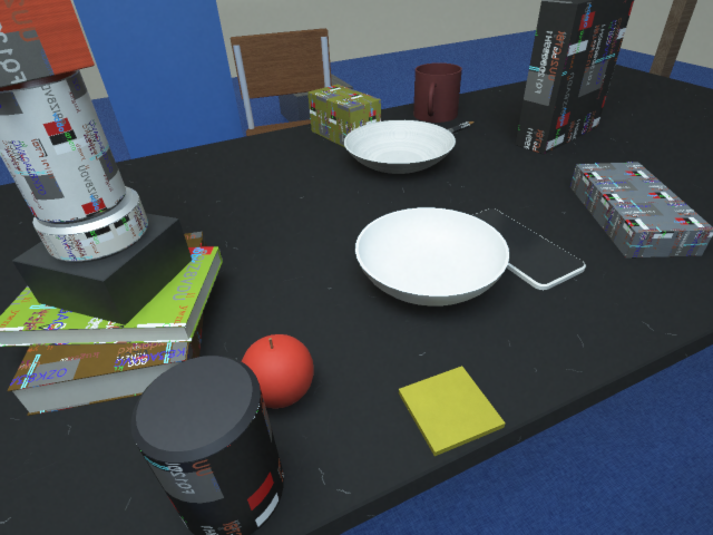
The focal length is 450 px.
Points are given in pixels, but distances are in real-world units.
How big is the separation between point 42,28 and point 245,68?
1.850m

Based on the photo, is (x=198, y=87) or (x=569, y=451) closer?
(x=569, y=451)

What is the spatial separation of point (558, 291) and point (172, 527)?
419 millimetres

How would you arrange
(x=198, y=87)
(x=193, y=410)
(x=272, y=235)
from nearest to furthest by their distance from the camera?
1. (x=193, y=410)
2. (x=272, y=235)
3. (x=198, y=87)

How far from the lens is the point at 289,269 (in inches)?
21.29

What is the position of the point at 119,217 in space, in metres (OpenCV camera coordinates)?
(-0.199, -0.042, 0.380)

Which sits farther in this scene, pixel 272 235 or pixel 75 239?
pixel 272 235

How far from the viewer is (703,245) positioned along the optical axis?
51.9 cm

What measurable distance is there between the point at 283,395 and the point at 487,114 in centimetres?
77.7

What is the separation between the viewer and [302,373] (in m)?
0.363

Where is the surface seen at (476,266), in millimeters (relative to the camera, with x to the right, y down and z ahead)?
(136, -1, 513)

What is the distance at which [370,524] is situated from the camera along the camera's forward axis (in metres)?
1.154

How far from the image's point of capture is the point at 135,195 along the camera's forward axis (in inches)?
16.01

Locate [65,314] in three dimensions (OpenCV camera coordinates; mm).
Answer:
(-265, 43, 410)

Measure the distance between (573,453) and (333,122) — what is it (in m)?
1.129

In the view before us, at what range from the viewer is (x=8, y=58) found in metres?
0.290

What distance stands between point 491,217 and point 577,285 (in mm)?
147

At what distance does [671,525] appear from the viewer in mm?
1123

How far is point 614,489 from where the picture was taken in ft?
3.929

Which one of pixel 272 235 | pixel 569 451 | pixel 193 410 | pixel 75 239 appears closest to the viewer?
pixel 193 410

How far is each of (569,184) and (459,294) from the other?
0.367 m

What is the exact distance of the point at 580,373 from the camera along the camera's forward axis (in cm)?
40.2
